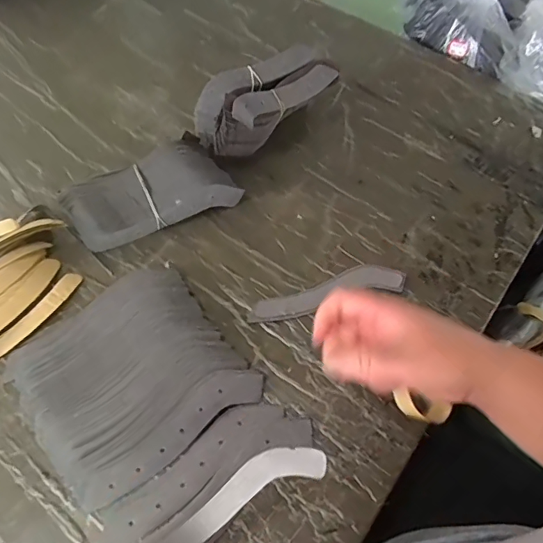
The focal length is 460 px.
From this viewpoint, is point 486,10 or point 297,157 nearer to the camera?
point 297,157

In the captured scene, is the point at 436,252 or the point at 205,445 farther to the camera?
the point at 436,252

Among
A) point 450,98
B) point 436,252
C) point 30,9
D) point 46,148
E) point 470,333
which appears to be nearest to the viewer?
point 470,333

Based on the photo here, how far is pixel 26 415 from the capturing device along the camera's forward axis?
1.291 feet

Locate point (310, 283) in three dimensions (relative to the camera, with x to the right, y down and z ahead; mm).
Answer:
(39, 12, 472)

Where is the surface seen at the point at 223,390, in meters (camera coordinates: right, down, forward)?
(-0.041, 0.101, 0.399)

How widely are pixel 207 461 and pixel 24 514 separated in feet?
0.467

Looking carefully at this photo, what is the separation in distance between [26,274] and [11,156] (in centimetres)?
18.9

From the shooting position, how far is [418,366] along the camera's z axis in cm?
31.6

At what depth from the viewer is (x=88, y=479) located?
36.6 cm

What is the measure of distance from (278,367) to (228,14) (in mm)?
570

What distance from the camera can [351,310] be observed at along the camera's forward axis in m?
0.354

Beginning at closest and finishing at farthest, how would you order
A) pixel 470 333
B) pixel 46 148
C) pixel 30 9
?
pixel 470 333
pixel 46 148
pixel 30 9

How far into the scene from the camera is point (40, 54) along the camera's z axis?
648mm

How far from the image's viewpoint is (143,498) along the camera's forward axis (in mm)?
365

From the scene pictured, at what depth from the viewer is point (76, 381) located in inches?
15.41

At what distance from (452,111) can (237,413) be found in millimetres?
482

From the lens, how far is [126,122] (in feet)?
1.924

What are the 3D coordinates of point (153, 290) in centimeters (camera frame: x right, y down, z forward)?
(-11.0, 1.8, 43.5)

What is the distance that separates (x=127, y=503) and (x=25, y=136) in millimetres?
443

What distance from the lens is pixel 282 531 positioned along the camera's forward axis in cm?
35.8

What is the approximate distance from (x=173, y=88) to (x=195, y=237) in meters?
0.248

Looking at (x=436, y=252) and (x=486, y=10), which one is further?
(x=486, y=10)
